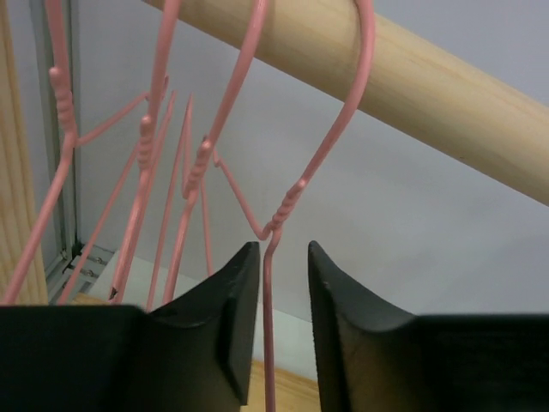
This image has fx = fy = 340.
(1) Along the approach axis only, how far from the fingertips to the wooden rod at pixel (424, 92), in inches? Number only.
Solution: 0.3
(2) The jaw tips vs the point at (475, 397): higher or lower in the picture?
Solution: higher
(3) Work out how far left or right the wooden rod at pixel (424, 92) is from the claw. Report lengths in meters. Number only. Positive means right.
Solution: 0.042
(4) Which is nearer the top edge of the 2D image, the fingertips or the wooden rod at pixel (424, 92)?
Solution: the wooden rod at pixel (424, 92)
